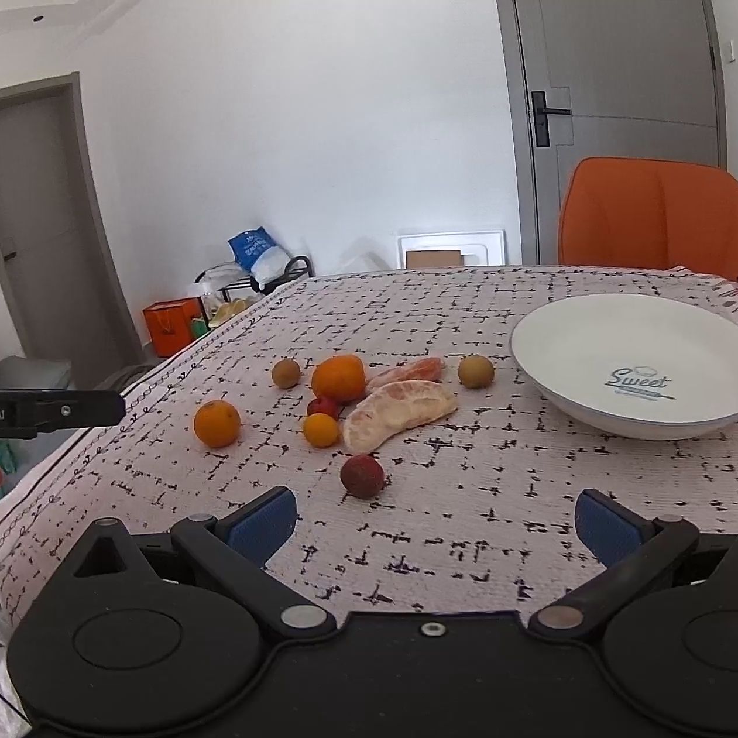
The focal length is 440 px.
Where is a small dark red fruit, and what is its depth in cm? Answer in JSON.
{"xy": [360, 474], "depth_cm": 24.4}
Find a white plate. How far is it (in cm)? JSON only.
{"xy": [630, 366], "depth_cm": 33.3}
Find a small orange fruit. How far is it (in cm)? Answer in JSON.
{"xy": [217, 421], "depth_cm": 30.2}
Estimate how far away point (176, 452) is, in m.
0.309
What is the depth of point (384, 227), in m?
1.852
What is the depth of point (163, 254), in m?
2.193
